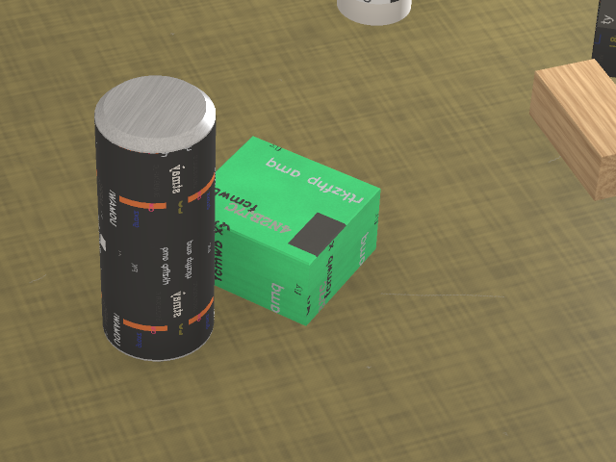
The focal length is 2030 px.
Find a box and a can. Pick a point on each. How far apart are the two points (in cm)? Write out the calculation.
Box: pixel (290, 229), depth: about 96.9 cm
Can: pixel (156, 216), depth: about 89.2 cm
Offset in the image plane: about 5.8 cm
Depth offset = 96.9 - 89.2 = 7.7 cm
Straight-line distance = sqrt(offset in the image plane^2 + depth offset^2) = sqrt(5.8^2 + 7.7^2) = 9.6 cm
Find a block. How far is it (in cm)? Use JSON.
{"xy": [579, 121], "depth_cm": 106.0}
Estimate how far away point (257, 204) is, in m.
0.98
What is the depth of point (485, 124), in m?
1.10
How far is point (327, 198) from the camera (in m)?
0.99
